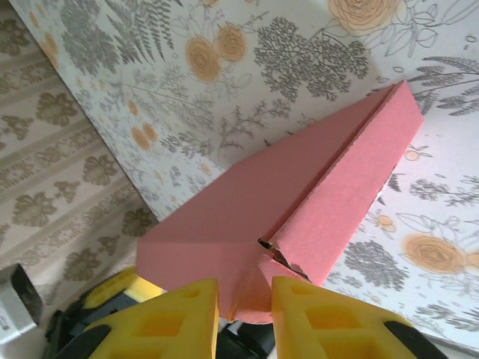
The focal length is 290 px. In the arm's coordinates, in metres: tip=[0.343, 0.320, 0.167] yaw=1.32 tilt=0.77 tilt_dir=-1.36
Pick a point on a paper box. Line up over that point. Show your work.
Paper box: pixel (301, 194)
Where the gripper would land: (310, 215)
Gap right in the image ≈ -0.008 m
Gap up in the image ≈ 0.000 m
Image right, in the arm's axes = (cos(yaw), sin(yaw)) = (cos(1.32), sin(1.32)) = (0.248, 0.969)
Image up, in the arm's axes = (-sin(yaw), cos(yaw)) = (-0.969, 0.248)
Move = gap right × image right + gap up × image up = -0.008 × (0.248, 0.969) + 0.000 × (-0.969, 0.248) = (-0.002, -0.008) m
Goal = tip + move = (0.343, 0.320) + (-0.002, -0.008) = (0.341, 0.312) m
Length of the move = √((-0.002)² + (-0.008)²) = 0.008 m
Lined up to begin with (within 0.02 m)? 0.008 < 0.02, so yes
